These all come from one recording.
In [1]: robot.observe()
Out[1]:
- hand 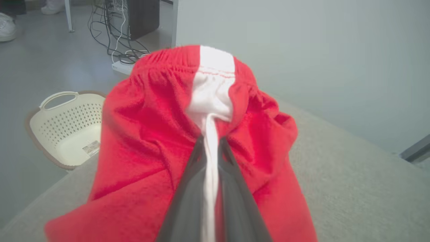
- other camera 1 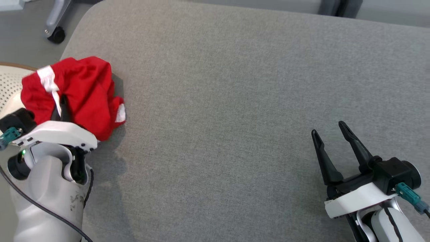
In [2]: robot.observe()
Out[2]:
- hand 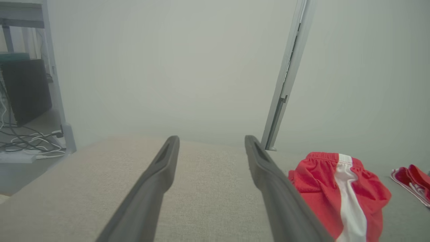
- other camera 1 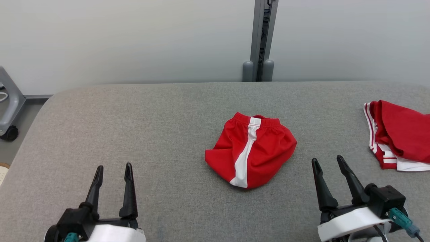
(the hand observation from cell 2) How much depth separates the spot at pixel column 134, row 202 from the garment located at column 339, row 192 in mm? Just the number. 178
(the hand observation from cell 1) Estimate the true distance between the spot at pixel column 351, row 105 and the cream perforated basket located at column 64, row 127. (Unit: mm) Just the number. 969
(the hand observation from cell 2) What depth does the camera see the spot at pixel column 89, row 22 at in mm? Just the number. 601
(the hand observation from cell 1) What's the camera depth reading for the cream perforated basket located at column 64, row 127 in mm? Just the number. 555
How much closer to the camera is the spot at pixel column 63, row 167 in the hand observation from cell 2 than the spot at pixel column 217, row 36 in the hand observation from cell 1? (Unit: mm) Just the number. 293
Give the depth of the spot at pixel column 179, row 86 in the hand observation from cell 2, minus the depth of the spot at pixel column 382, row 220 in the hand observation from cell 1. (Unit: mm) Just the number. 525
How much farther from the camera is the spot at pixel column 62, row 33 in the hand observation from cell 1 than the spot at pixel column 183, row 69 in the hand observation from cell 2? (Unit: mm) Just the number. 523
